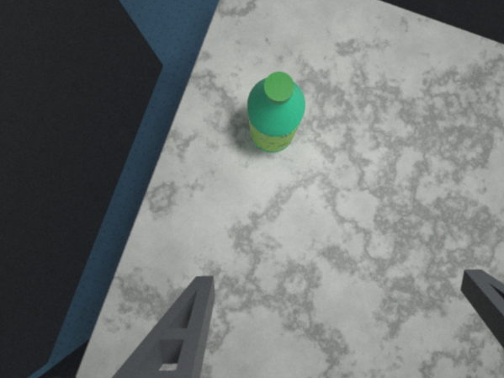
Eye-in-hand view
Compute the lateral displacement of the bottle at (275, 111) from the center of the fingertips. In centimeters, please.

It's 1 centimeter to the left.

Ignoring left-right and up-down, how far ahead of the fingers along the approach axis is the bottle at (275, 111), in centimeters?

32 centimeters forward.

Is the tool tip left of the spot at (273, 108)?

No

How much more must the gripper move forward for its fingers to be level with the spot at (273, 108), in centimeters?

Around 31 centimeters forward.

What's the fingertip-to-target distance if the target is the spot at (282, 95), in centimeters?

That's about 29 centimeters.

